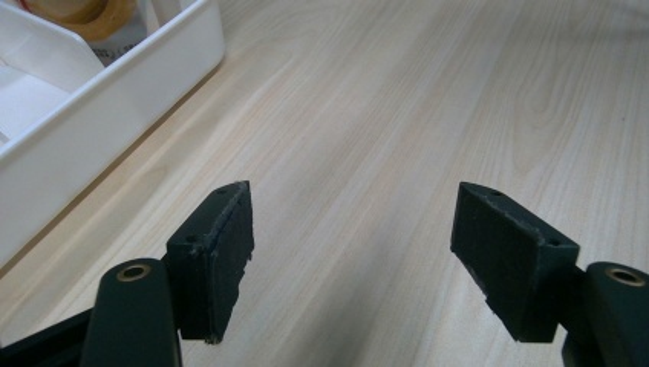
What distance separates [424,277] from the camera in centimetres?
15.2

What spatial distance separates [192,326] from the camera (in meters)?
0.07

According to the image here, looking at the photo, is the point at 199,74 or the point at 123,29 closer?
the point at 123,29

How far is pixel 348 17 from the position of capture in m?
0.26

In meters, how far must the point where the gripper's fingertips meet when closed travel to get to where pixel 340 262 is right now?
0.05

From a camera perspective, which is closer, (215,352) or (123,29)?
(215,352)

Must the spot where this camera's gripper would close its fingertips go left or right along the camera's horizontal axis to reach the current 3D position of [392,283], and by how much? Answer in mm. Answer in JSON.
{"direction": "right", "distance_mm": 21}

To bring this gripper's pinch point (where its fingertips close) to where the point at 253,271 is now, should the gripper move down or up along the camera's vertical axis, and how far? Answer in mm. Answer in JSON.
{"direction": "down", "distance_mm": 33}

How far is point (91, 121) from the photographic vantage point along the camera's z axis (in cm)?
14.8

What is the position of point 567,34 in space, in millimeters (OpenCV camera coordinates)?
(181, -112, 246)

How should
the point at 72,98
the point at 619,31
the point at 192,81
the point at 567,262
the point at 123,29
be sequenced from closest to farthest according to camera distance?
the point at 567,262 < the point at 72,98 < the point at 123,29 < the point at 192,81 < the point at 619,31

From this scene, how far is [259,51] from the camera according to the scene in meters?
0.23

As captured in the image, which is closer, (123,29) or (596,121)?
(123,29)

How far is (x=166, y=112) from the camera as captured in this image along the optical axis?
203 mm

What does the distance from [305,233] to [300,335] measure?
4.6 cm

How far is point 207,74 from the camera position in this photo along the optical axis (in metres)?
0.21

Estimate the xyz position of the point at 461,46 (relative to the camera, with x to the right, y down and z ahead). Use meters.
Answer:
(0.098, -0.099, 0.238)

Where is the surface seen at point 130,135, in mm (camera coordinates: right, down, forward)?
(-103, -26, 175)

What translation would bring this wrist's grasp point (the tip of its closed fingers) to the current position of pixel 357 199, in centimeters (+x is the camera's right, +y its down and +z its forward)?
(0.7, 0.1, 5.9)

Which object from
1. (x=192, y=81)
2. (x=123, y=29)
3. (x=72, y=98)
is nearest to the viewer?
(x=72, y=98)

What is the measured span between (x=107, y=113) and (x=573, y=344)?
186 millimetres

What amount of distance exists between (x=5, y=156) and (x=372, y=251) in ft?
0.50

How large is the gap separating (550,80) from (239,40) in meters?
0.22

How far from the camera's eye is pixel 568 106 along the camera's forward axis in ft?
0.68

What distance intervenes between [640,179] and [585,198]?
3.7 centimetres

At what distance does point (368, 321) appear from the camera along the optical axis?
142mm

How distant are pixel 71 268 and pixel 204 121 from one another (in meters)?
0.10
